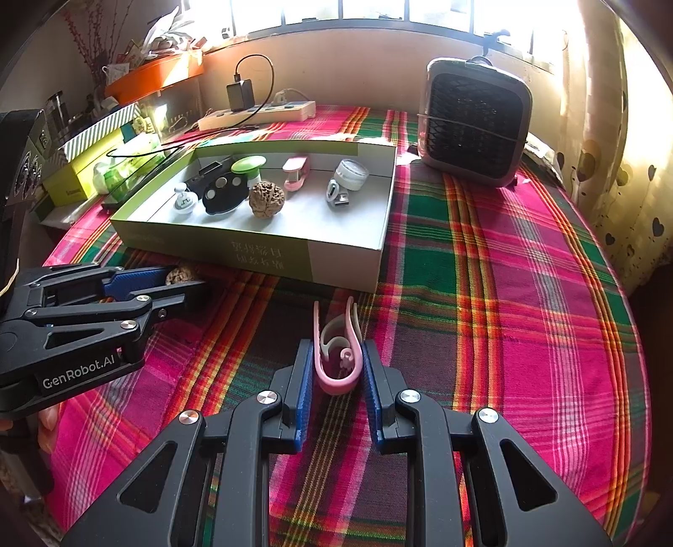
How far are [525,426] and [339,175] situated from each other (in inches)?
8.88

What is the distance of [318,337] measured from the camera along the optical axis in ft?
0.402

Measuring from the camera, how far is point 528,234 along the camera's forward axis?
18.8 cm

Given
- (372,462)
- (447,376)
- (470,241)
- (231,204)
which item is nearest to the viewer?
(372,462)

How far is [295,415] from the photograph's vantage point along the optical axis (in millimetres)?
72

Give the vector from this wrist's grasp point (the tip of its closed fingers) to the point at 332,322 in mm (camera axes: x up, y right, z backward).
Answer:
(16, -2, -3)

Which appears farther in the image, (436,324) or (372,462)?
(436,324)

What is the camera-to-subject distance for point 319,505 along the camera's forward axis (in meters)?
0.082

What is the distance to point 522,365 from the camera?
4.57 inches

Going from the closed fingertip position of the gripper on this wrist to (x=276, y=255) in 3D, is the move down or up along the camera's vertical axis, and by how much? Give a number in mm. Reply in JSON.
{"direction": "up", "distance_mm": 52}

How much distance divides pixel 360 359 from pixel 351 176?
0.156m

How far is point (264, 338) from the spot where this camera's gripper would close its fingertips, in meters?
0.041

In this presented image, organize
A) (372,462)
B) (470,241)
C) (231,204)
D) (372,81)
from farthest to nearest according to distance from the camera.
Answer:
(372,81)
(231,204)
(470,241)
(372,462)

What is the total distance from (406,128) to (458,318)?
35.7 cm

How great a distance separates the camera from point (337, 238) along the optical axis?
18.2cm

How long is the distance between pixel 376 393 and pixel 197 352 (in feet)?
0.348

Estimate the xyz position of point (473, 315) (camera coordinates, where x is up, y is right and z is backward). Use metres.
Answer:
(-0.020, 0.084, -0.140)

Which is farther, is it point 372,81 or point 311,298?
point 372,81

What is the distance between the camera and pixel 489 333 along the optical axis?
131 millimetres

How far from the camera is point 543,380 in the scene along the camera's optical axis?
10.8 cm

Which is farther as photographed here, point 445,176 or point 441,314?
point 445,176

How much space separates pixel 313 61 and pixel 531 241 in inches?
22.13

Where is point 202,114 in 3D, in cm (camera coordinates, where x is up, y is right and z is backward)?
(46.0, -36.4, -53.1)

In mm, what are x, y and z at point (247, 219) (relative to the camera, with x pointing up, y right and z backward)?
(53, -72, -202)

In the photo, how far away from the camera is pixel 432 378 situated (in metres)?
0.119

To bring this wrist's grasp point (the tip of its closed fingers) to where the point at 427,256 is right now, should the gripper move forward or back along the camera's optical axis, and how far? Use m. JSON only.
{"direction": "forward", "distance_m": 0.041}

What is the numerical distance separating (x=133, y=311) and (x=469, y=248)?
211 mm
